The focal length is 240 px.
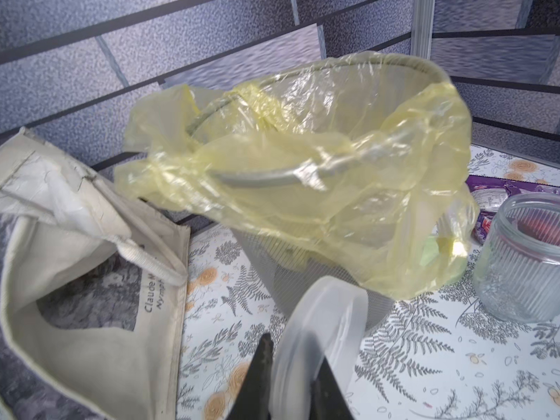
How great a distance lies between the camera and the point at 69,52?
1.216 feet

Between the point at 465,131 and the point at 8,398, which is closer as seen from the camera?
the point at 465,131

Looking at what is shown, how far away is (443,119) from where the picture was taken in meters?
0.142

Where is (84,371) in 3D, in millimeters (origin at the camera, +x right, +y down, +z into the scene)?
(-193, 150, 239)

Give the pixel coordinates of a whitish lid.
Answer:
(328, 319)

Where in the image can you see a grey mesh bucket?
(282,274)

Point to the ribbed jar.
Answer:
(542, 262)

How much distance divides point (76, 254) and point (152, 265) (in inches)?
2.88

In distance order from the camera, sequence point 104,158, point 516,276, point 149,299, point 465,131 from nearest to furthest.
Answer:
1. point 465,131
2. point 516,276
3. point 149,299
4. point 104,158

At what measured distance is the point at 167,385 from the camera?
0.324m

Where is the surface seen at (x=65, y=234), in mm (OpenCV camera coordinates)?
(-188, 20, 211)

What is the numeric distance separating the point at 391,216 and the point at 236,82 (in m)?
0.456

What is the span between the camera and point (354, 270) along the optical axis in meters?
0.176

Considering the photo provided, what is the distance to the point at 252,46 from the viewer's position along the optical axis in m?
0.476

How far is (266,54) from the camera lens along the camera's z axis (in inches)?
19.42

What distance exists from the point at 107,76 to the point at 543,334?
696mm

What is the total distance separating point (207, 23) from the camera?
16.88 inches

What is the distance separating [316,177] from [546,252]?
23.6 cm

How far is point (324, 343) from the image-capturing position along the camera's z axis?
0.092 meters

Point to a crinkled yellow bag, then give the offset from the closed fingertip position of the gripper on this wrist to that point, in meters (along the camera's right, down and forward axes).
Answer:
(346, 164), offset (0.032, -0.072, 0.027)

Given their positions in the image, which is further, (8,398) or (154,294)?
(154,294)
